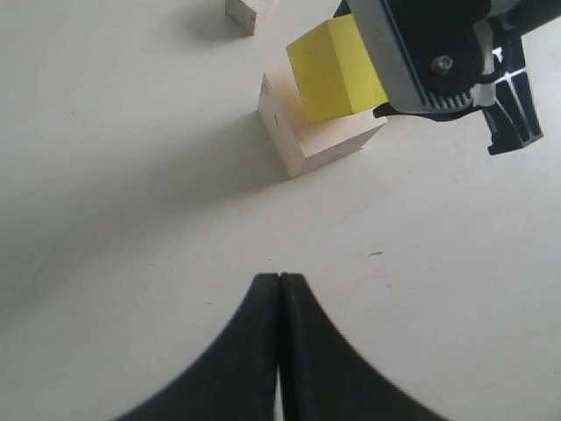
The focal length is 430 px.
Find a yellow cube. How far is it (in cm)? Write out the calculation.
Pixel: (337, 82)
Edges: (314, 29), (350, 114)
Size in the image = sqrt((350 - 314)^2 + (114 - 29)^2) = 92 px
Real size: about 5.6 cm
Distance = focal length * real size / size in the image = 430 * 5.6 / 92 = 26.2 cm
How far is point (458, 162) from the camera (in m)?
0.45
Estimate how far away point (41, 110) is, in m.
0.41
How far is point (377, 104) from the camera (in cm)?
27.0
